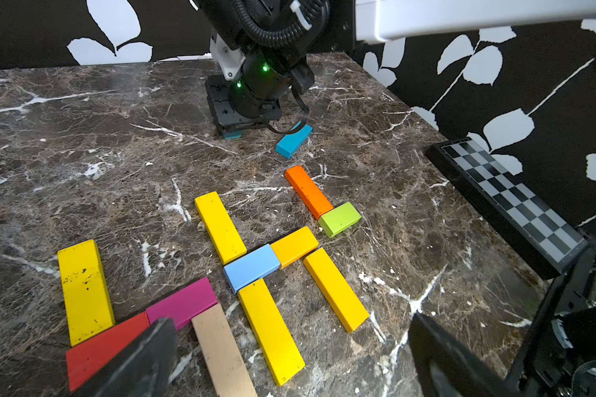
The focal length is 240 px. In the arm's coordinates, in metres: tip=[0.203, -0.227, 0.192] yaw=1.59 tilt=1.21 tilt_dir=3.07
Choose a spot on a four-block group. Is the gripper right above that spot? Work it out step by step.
Four-block group: at (181, 303)
Where the gripper would land: (242, 376)
Gap right in the picture ≈ -0.067 m
Gap up in the picture ≈ 0.053 m
Picture right, in the arm's axes = (cos(yaw), sin(yaw)) = (cos(1.59), sin(1.59)) = (-0.019, 1.000)
Picture up, in the arm's axes = (-sin(yaw), cos(yaw)) = (-1.000, -0.019)
Move = gap right · picture right + gap up · picture up = -0.067 · (-0.019, 1.000) + 0.053 · (-1.000, -0.019) = (-0.052, -0.068) m
Goal = tip + move = (0.203, -0.227) + (-0.052, -0.068) = (0.151, -0.295) m
Length of the move = √((-0.052)² + (-0.068)²) = 0.086 m
Lined up (within 0.02 m)? 0.086 ≥ 0.02, so no
